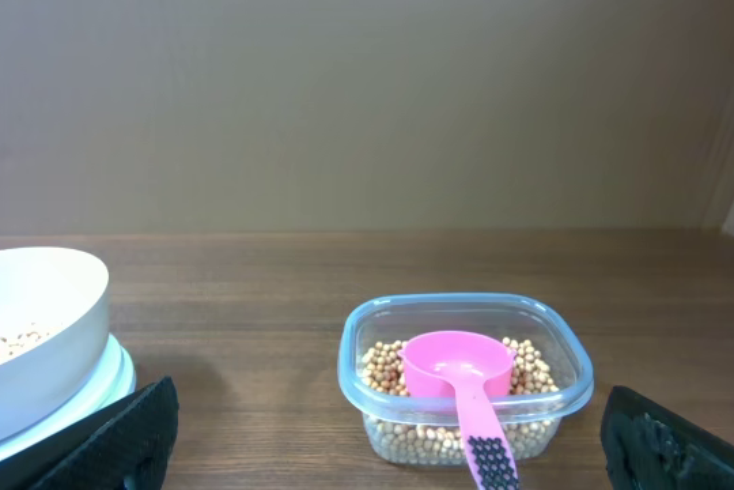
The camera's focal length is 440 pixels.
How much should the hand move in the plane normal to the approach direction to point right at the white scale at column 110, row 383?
19.8 centimeters to the left / 14.5 centimeters down
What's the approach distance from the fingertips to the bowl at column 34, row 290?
Around 22.5 centimeters
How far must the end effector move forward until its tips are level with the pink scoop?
Around 18.5 centimeters
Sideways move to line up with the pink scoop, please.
4.7 centimeters to the right
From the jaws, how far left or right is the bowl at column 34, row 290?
28.4 centimeters to the left
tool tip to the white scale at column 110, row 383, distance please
Around 29.6 centimeters
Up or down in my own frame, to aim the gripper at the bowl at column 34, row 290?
Down
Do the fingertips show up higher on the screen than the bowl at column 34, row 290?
No
